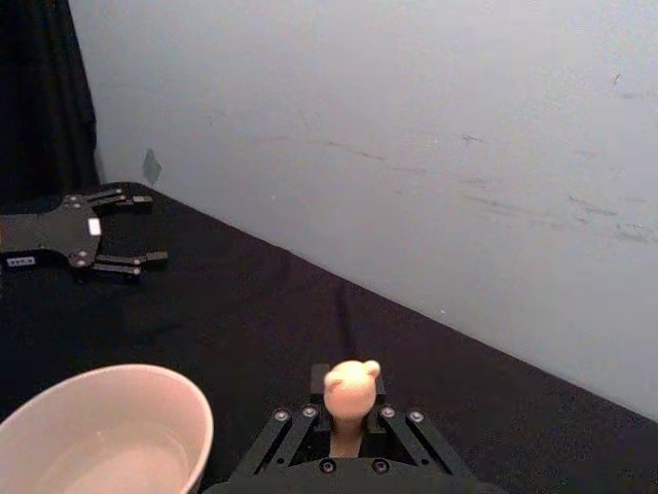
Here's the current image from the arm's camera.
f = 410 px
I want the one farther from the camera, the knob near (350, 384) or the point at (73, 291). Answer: the point at (73, 291)
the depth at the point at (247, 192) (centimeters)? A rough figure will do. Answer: about 65 centimeters
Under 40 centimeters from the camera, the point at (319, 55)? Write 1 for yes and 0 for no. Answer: 0
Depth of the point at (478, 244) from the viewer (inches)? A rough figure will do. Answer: about 17 inches
